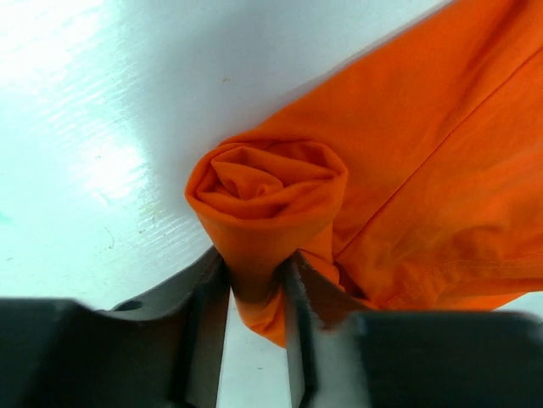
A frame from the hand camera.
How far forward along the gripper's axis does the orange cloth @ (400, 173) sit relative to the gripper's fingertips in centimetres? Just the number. 3.1
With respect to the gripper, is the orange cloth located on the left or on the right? right
